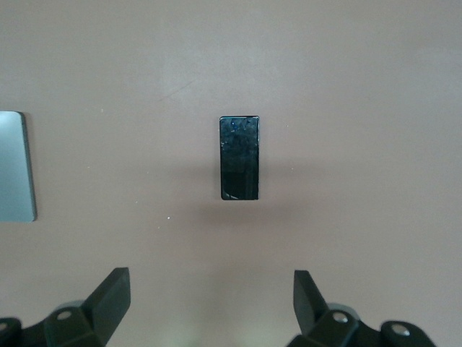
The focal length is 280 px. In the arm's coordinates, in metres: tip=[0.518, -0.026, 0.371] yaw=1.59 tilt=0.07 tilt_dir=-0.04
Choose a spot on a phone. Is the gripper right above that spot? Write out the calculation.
Phone: at (238, 158)
Going straight down, the gripper lands at: (225, 170)
Gap right in the image ~ 0.024 m
Gap up in the image ~ 0.023 m
Image right, in the arm's axes = (cos(yaw), sin(yaw)) = (cos(1.59), sin(1.59)) = (-0.019, 1.000)
Image up, in the arm's axes = (-sin(yaw), cos(yaw)) = (-1.000, -0.019)
Move = gap right * image right + gap up * image up = 0.024 * (-0.019, 1.000) + 0.023 * (-1.000, -0.019) = (-0.023, 0.024) m
Goal = tip + move = (0.518, -0.026) + (-0.023, 0.024) = (0.495, -0.002) m
Length of the move = sqrt((-0.023)**2 + 0.024**2) = 0.033 m
Lined up (within 0.02 m)? 0.033 >= 0.02, so no
